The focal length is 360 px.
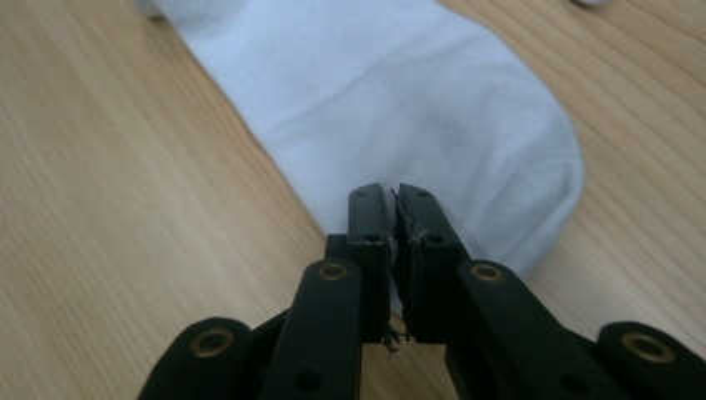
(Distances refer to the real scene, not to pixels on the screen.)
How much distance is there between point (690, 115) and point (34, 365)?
0.223 metres

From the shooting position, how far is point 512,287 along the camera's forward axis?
66 mm

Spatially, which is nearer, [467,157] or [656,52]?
[467,157]

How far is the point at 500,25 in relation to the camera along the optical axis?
0.131 metres

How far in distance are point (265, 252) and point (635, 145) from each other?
124mm

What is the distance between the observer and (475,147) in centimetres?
9.9

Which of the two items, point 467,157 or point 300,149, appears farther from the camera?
point 300,149

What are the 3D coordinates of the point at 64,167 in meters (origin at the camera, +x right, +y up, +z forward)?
(-0.103, 0.012, 0.129)

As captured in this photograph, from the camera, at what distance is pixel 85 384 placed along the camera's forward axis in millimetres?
109

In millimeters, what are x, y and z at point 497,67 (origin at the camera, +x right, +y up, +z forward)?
(43, 39, 106)

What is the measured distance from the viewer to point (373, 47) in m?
0.124

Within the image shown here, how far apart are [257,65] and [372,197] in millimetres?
74

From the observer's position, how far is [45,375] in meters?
0.111

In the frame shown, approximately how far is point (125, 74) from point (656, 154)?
0.617 feet

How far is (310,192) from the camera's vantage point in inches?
4.34

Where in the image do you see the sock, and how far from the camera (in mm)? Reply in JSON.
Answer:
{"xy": [417, 100], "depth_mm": 106}

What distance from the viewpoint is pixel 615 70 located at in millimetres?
123

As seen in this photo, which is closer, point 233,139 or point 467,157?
point 467,157
